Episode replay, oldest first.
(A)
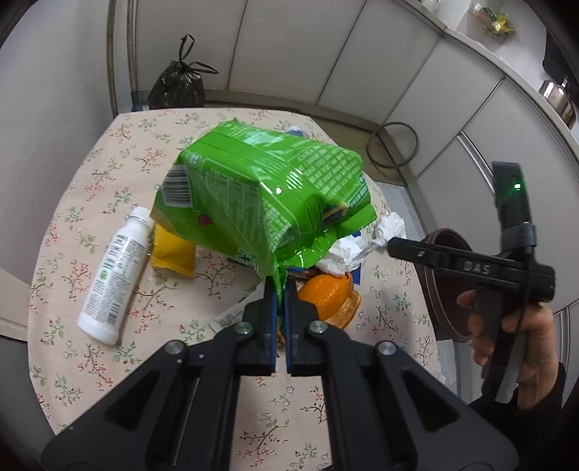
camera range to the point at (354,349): 64 mm
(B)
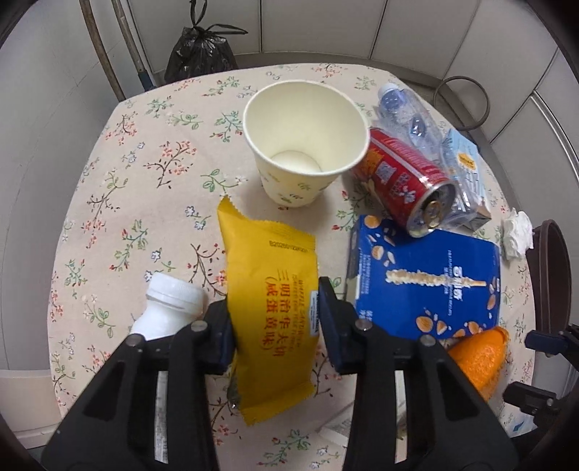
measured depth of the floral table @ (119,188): 175 mm
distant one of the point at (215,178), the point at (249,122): the point at (215,178)
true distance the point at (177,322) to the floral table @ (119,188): 148 mm
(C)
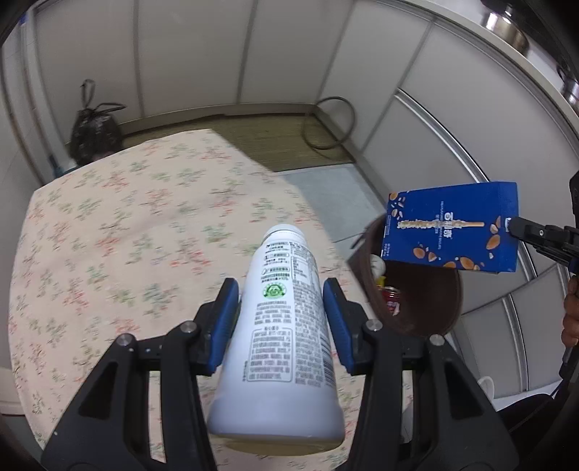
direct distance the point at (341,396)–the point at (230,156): 442 mm
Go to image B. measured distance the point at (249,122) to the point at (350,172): 116 mm
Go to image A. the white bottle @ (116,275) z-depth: 181 mm
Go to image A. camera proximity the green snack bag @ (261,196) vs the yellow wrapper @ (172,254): the green snack bag
